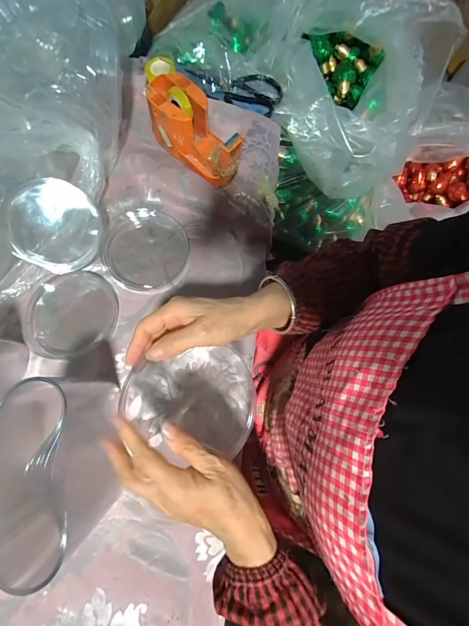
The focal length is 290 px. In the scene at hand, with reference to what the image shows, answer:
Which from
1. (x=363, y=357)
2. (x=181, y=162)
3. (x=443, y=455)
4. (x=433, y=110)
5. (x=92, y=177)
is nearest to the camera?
(x=443, y=455)

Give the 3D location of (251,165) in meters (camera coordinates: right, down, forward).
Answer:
(0.027, -0.240, 0.450)

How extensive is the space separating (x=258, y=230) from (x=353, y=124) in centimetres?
32.0

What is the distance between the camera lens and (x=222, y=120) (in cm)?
48.2

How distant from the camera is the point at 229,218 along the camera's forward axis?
0.445 meters

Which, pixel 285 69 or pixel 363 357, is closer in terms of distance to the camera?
pixel 363 357

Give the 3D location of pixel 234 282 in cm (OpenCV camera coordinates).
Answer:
(-0.1, -4.9, 43.6)

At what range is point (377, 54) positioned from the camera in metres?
0.648

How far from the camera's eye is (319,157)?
1.747 feet

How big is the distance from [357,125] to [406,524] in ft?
2.056

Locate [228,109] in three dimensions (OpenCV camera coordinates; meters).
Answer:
(-0.011, -0.358, 0.479)

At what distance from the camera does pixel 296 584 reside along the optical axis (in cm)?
24.4

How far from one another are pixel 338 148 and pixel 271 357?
399mm

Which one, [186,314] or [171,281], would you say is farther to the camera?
[171,281]

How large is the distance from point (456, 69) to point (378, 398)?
6.842 feet

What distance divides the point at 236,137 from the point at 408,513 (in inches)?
17.37

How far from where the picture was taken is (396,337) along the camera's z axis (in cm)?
22.3

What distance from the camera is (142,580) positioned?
36.6cm

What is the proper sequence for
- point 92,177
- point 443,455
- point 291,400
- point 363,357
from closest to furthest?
point 443,455 → point 363,357 → point 291,400 → point 92,177

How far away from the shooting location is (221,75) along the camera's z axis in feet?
1.608

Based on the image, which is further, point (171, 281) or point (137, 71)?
point (137, 71)

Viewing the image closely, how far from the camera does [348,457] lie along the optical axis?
8.66 inches

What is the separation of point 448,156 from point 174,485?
1195 millimetres
